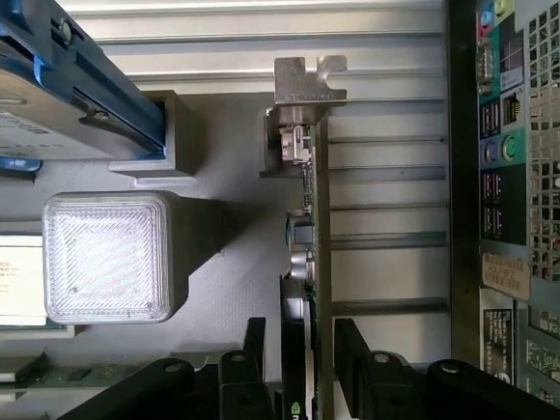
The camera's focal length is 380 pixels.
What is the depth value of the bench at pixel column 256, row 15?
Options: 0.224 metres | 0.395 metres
0.224 metres
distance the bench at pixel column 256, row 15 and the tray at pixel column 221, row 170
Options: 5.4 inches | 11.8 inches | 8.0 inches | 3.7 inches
3.7 inches
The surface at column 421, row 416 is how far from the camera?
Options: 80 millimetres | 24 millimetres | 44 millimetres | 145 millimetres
80 millimetres
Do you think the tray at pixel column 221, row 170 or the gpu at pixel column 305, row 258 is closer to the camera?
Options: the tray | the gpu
the gpu
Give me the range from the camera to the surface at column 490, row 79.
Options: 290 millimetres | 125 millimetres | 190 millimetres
190 millimetres
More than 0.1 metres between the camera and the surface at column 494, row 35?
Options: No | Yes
Yes
